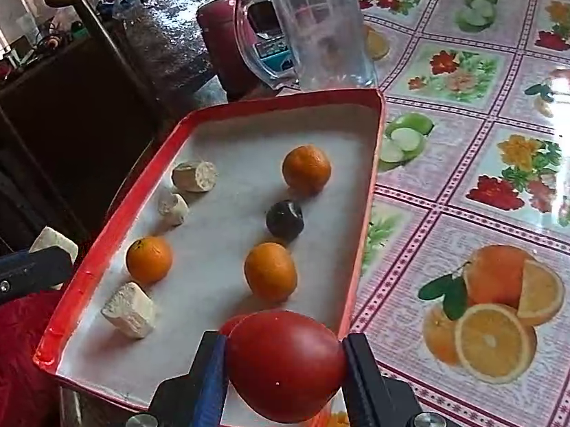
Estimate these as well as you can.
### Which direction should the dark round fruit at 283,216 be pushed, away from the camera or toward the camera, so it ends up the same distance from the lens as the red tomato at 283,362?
toward the camera

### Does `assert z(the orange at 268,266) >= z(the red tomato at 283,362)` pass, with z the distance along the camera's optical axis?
yes

